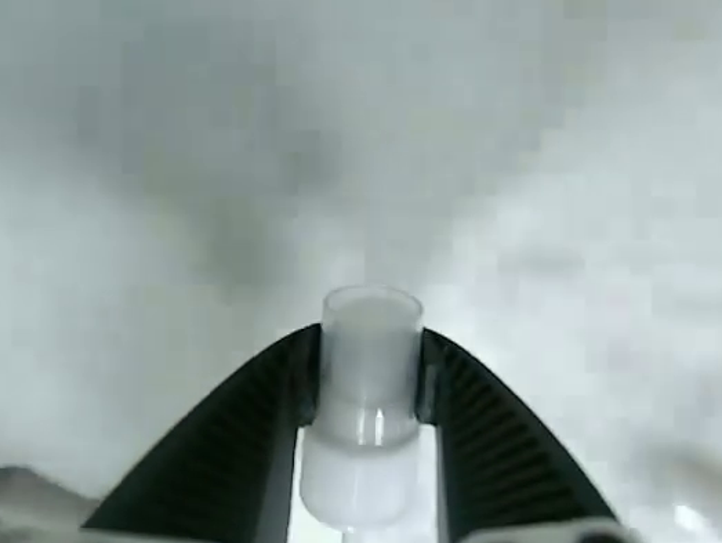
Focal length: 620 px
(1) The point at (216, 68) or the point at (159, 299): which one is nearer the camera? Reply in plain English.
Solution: The point at (216, 68) and the point at (159, 299) differ in depth, and the closer of them is the point at (216, 68).
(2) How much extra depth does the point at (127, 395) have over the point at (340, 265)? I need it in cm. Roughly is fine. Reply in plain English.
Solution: Along the optical axis, the point at (127, 395) is offset behind the point at (340, 265) by 3 cm.
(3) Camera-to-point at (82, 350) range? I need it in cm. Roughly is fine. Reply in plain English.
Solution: The image puts the point at (82, 350) at a depth of 17 cm.
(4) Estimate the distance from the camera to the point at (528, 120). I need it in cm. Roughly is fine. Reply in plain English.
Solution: The image puts the point at (528, 120) at a depth of 13 cm.
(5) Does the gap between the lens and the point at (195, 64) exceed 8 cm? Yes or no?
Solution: yes
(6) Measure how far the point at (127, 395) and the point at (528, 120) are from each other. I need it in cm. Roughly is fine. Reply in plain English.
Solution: The point at (127, 395) and the point at (528, 120) sit about 13 cm from each other.
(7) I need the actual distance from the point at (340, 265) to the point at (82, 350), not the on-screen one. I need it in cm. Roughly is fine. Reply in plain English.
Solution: The actual distance between the point at (340, 265) and the point at (82, 350) is close to 8 cm.
